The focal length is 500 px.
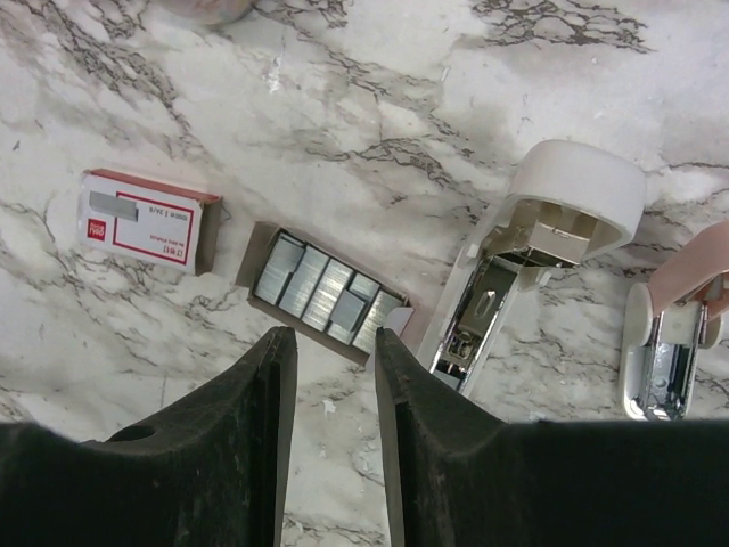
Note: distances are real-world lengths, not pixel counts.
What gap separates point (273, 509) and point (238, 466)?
37mm

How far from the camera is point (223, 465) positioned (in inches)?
2.63

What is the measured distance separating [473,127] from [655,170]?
2.98 inches

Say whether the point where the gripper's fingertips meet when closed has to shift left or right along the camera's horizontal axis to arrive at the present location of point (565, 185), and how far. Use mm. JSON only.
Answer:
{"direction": "right", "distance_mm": 52}

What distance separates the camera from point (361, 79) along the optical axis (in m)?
0.22

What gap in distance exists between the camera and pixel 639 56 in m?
0.20

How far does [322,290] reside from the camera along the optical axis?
0.763ft

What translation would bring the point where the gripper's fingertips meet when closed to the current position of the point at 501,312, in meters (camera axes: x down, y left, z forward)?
(-0.004, -0.064, 0.050)

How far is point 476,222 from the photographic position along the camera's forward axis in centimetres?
22.1

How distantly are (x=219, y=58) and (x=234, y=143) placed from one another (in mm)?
39

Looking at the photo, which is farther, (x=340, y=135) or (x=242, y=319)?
(x=242, y=319)

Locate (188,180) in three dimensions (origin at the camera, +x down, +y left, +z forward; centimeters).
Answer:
(-4.6, 8.8, 24.3)

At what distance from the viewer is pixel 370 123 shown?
0.22 metres

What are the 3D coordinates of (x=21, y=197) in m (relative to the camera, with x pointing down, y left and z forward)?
(-0.042, 0.189, 0.264)

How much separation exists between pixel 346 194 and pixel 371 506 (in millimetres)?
164

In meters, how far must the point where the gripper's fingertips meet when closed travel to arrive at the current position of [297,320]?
0.09

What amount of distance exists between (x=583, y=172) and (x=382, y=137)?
12.8 centimetres

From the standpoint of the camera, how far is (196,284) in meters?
0.25

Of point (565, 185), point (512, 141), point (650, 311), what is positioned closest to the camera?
point (565, 185)

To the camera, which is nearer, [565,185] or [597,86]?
[565,185]

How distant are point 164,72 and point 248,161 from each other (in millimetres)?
60

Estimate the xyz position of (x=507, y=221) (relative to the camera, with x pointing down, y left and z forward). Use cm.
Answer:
(-1.4, -3.8, 13.1)

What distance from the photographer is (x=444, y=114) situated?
21.4cm

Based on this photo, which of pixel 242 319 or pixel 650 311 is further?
pixel 242 319

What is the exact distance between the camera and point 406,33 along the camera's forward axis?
21.1 cm

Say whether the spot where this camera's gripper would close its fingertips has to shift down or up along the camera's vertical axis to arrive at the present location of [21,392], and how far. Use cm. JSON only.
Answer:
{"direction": "down", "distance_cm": 5.3}

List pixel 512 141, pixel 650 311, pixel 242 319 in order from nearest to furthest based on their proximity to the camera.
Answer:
pixel 650 311, pixel 512 141, pixel 242 319
